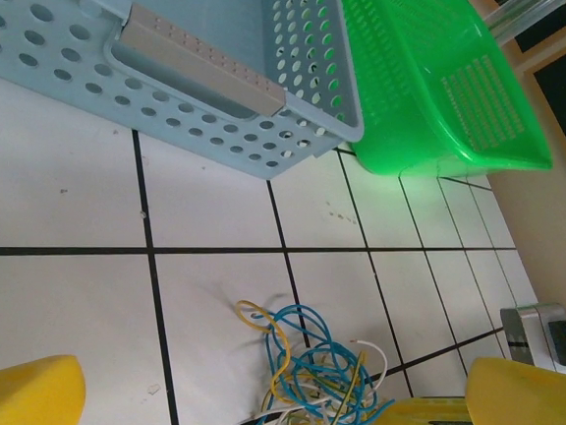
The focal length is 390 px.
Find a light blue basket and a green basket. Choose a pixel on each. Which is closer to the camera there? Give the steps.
Light blue basket: pixel (57, 45), depth ≈ 17.0 cm
Green basket: pixel (477, 113), depth ≈ 57.9 cm
Depths: 17.0 < 57.9
Closer to the camera: light blue basket
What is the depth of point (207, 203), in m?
0.246
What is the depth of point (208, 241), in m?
0.236
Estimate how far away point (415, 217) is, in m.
0.419
